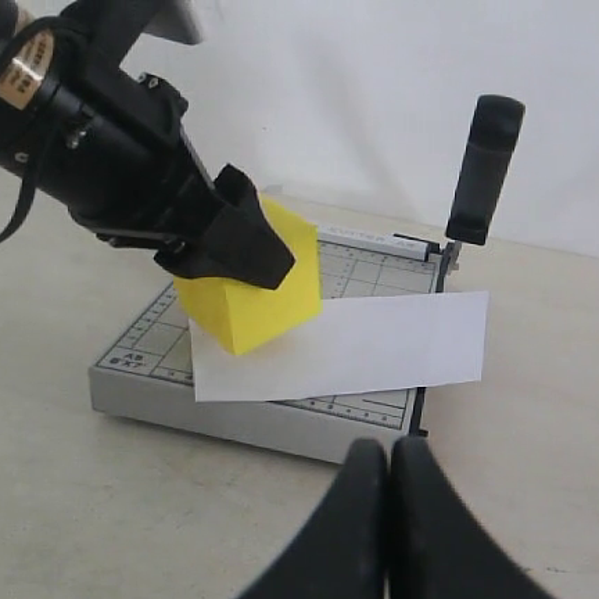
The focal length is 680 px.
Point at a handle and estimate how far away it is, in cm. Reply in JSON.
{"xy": [498, 118], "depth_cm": 23.5}
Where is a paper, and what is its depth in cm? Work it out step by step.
Location: (387, 343)
Edges: (194, 361), (485, 333)
Size in pixels = sqrt((485 - 194)^2 + (361 - 333)^2) = 292 px
True size: about 18.1 cm
Distance = focal length * true size / size in pixels = 680 * 18.1 / 292 = 42.2 cm
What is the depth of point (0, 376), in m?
0.414
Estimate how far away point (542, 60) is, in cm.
58.9
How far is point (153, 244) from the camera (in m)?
0.315
